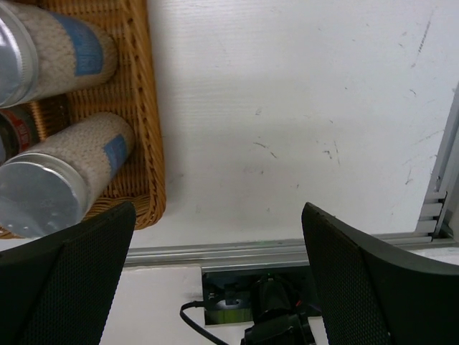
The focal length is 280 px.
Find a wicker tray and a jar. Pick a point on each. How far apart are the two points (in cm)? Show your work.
Wicker tray: pixel (128, 96), depth ≈ 30.0 cm
Jar: pixel (51, 183), depth ≈ 17.1 cm
Difference in the image plane ≈ 9.0 cm
Depth difference = 30.0 - 17.1 = 12.9 cm
Straight-line distance = sqrt(difference in the image plane^2 + depth difference^2) = sqrt(9.0^2 + 12.9^2) = 15.7 cm
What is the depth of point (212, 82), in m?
0.304
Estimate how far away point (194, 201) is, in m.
0.363
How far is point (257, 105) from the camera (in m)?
0.318
